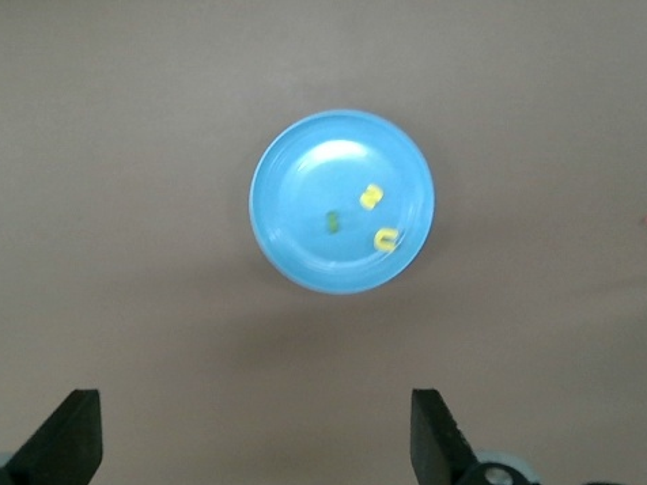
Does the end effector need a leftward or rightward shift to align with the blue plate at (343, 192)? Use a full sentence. To bring the tool in line with the blue plate, nudge it right.
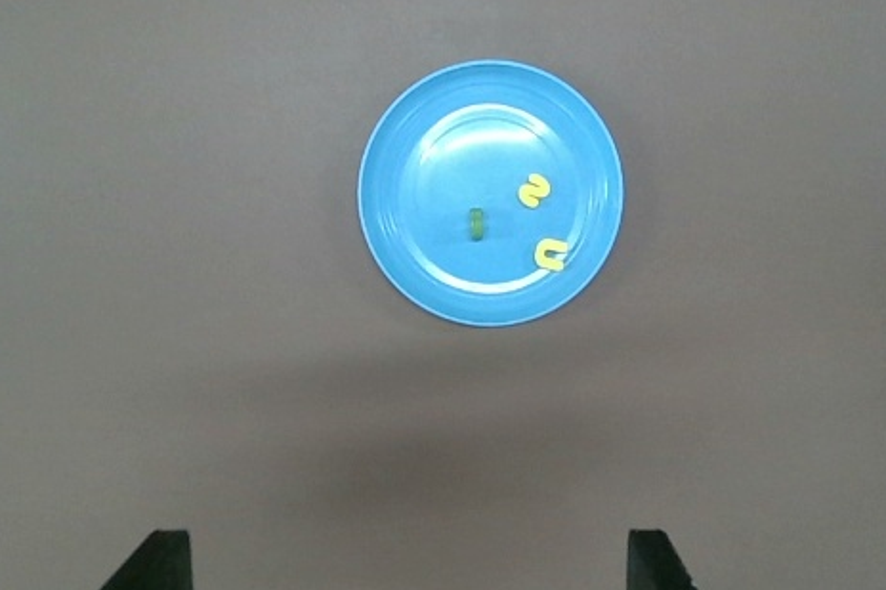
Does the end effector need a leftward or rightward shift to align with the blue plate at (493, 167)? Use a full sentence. To bring the tool in line with the blue plate, nudge it right.
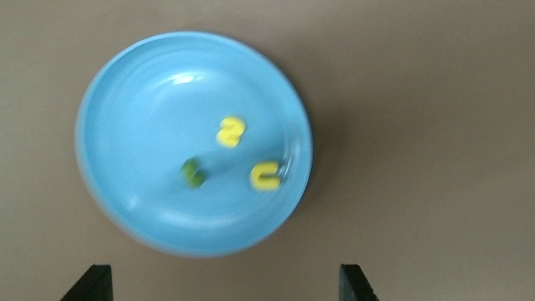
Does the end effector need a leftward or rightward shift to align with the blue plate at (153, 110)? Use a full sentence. To bring the tool in line with the blue plate, nudge it left.
